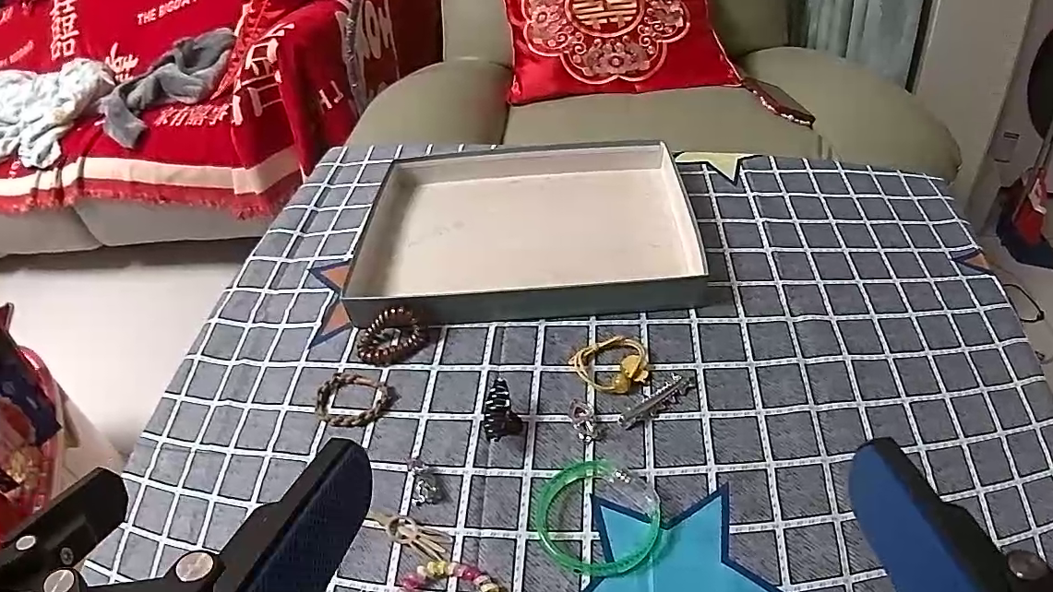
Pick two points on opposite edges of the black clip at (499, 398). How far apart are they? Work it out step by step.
Physical size ≈ 4.0 cm
Endpoints: (495, 377), (506, 436)
Size in the image = √((506 − 495)² + (436 − 377)²) = 60 px
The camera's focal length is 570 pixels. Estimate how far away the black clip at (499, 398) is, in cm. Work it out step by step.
Distance = focal length × physical size / size in the image = 570 × 4.0 / 60 = 38.0 cm
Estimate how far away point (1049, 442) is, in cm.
33.6
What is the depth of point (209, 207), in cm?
104.4
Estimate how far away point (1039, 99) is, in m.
1.249
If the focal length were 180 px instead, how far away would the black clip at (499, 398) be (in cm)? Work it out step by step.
Distance = focal length × physical size / size in the image = 180 × 4.0 / 60 = 12.0 cm
